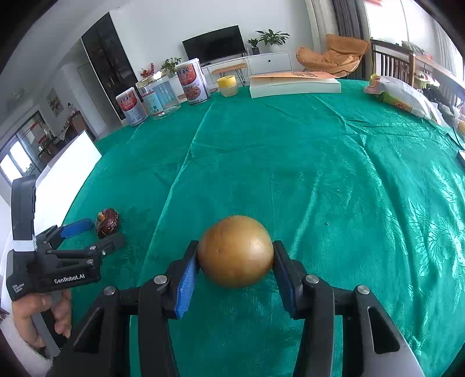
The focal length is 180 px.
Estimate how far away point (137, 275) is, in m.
0.142
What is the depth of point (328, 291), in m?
0.063
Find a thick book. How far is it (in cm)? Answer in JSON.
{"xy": [281, 83], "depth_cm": 30.9}
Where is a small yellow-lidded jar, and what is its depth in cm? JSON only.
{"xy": [226, 84], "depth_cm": 36.5}
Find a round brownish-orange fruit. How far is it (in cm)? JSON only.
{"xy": [234, 251], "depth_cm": 9.0}
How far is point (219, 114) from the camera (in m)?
0.321
